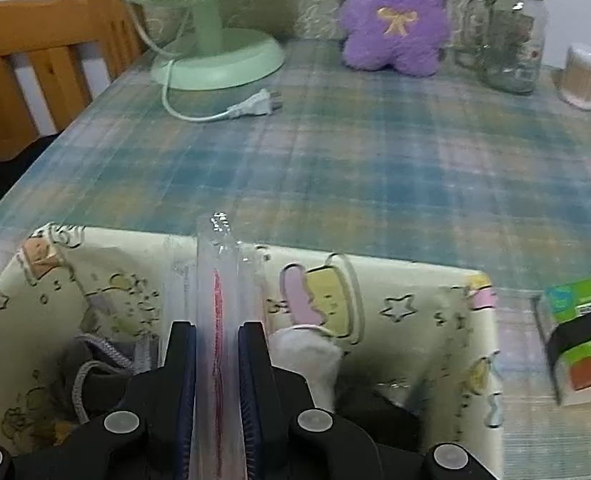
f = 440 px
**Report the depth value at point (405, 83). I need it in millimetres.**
477 mm.

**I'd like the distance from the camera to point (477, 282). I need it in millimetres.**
154 mm.

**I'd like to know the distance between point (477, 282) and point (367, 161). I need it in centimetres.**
23.2 cm.

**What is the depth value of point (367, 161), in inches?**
14.6 in.

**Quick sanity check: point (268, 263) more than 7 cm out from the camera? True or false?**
True.

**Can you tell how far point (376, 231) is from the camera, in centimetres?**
31.1 cm.

